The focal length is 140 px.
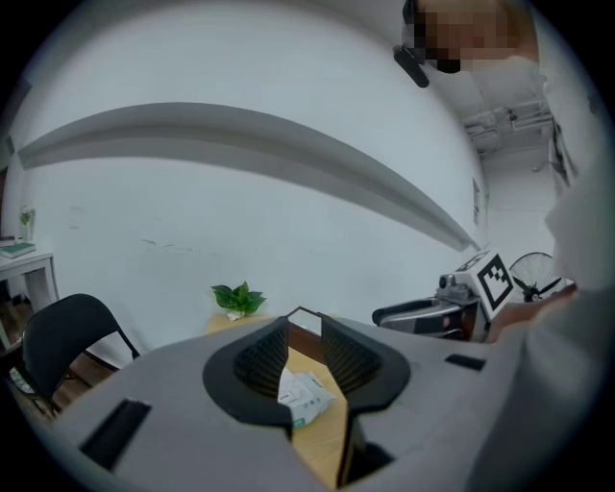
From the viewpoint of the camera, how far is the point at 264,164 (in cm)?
55.0

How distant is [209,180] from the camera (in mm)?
488

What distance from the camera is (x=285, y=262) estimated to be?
0.625 metres

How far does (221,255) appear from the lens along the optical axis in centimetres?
53.6

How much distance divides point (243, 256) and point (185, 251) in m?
0.244

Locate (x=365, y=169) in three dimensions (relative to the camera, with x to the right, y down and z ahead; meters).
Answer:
(0.283, -0.372, 0.636)

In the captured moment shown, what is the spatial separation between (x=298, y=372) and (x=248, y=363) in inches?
16.52

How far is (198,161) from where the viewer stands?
1.510 ft

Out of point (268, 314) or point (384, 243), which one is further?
point (384, 243)

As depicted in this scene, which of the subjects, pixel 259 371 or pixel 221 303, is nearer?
pixel 259 371

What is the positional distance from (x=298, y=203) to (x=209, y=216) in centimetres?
37.4

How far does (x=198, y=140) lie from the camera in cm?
44.4

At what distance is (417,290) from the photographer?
1.010 meters

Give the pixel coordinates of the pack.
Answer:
(306, 396)

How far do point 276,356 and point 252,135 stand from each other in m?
0.720

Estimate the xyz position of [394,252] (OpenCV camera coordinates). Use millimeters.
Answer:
(556, 45, 850)

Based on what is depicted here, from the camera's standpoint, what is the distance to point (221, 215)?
20.47 inches

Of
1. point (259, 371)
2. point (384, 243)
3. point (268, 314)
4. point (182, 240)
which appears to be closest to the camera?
point (259, 371)
